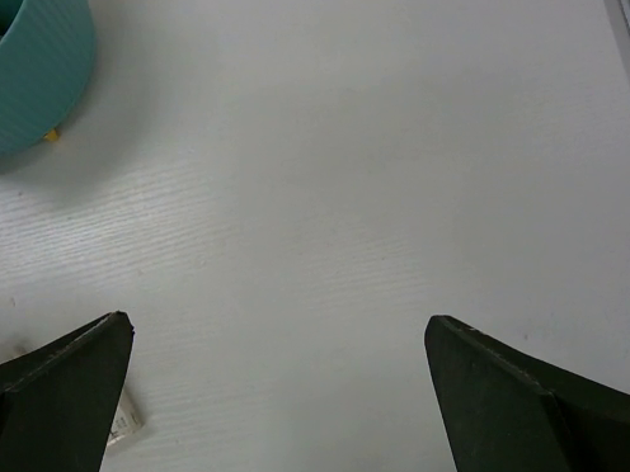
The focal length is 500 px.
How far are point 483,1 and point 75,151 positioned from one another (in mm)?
275

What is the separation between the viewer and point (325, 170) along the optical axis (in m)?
0.31

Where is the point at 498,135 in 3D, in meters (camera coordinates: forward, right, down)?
(0.315, 0.111, -0.061)

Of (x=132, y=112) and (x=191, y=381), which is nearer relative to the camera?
(x=191, y=381)

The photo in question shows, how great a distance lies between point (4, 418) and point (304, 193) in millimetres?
238

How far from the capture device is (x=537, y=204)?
1.012 feet

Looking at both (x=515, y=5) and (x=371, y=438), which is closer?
(x=371, y=438)

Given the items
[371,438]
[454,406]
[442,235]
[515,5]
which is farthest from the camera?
[515,5]

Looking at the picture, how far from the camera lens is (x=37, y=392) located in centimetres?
9.0

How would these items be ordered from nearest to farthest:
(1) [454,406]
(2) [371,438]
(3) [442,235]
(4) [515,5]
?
(1) [454,406] → (2) [371,438] → (3) [442,235] → (4) [515,5]

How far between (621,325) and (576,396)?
0.831 feet

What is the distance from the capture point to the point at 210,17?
1.059 feet

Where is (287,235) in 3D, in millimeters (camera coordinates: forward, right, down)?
(300, -17, 0)

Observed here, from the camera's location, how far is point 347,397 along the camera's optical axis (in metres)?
0.28

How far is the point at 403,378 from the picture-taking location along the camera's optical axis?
0.29 m

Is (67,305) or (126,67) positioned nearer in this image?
(67,305)

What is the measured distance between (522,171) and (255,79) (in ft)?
0.57

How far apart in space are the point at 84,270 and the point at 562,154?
297mm

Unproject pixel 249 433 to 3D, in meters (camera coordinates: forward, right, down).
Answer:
(0.280, -0.037, 0.113)

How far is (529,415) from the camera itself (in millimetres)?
88

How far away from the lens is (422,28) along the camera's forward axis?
32.6 cm

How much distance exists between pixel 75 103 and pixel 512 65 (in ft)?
0.88

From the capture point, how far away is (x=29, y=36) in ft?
0.75
